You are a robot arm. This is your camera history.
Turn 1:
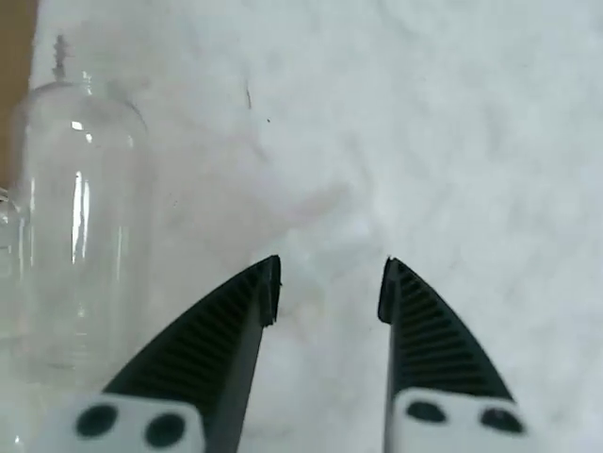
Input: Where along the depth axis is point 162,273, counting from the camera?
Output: 16.4 cm
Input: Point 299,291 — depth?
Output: 15.5 cm
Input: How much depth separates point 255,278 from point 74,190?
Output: 3.8 cm
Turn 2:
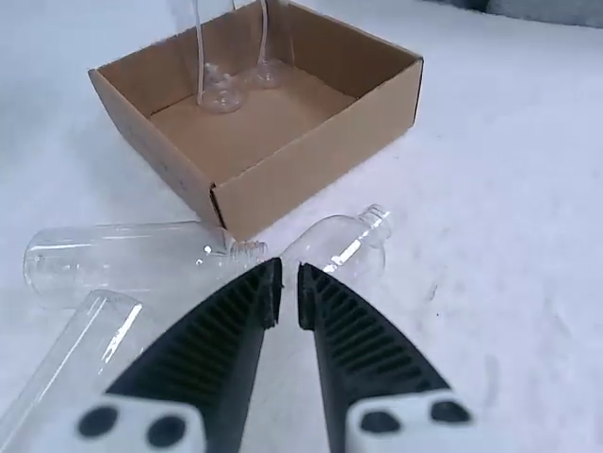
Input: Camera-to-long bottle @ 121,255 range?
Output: 23.6 cm
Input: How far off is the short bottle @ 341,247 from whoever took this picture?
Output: 21.5 cm
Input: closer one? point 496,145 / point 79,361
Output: point 79,361
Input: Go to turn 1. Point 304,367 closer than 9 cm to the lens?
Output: no
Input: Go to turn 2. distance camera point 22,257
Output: 25.3 cm
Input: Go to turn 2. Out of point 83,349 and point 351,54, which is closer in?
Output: point 83,349
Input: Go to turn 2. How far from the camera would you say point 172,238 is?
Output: 24.1 cm
